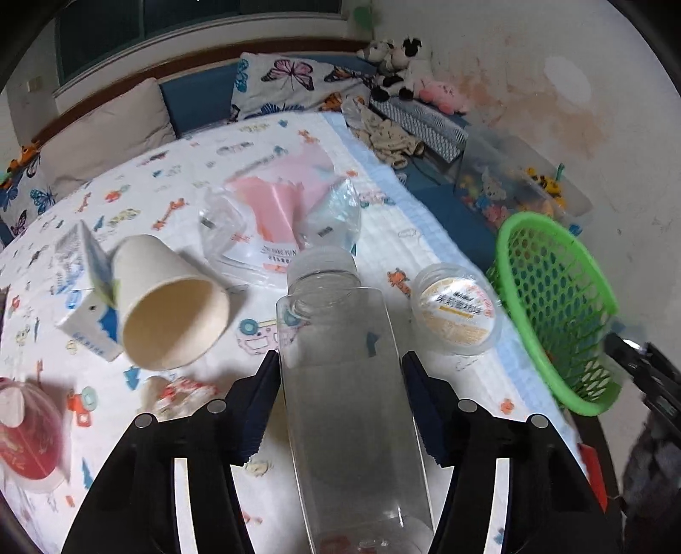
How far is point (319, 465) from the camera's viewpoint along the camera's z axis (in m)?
0.081

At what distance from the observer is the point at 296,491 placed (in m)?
0.118

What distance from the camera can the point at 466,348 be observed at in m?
0.146

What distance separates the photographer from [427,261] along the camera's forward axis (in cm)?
21.9

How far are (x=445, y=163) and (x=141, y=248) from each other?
965 millimetres

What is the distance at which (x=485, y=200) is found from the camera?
2.229 ft

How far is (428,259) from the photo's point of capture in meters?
0.220

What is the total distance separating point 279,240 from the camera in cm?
18.3

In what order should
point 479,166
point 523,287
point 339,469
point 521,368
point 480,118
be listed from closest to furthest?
1. point 339,469
2. point 521,368
3. point 523,287
4. point 479,166
5. point 480,118

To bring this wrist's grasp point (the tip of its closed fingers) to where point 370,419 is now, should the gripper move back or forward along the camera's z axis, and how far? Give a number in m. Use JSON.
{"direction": "back", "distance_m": 0.040}

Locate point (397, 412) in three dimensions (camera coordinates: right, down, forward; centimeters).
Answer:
(2.3, 4.8, 9.3)

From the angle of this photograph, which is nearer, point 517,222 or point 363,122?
point 517,222

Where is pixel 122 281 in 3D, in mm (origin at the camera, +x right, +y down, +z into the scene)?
(-128, -5, 116)

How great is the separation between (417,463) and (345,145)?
36.5cm

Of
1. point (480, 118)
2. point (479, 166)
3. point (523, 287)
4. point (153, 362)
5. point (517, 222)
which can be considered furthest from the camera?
point (480, 118)

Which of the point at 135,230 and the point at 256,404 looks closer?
the point at 256,404

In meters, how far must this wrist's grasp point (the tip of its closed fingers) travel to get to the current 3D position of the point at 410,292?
0.095

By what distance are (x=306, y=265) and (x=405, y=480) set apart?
10.6 cm

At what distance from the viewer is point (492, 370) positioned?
16.9 cm

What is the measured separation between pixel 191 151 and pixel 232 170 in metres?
0.115

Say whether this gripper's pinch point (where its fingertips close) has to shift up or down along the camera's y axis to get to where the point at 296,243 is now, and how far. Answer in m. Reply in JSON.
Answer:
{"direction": "up", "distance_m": 0.067}

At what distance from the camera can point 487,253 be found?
654mm

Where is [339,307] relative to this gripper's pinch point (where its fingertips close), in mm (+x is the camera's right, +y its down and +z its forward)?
(0, -27, -15)

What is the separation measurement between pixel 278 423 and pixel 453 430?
11.0cm

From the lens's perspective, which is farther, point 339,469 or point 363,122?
point 363,122

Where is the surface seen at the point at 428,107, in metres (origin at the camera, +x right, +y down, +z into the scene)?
(0.362, -0.748, 0.838)

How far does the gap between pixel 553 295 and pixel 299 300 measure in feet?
1.418
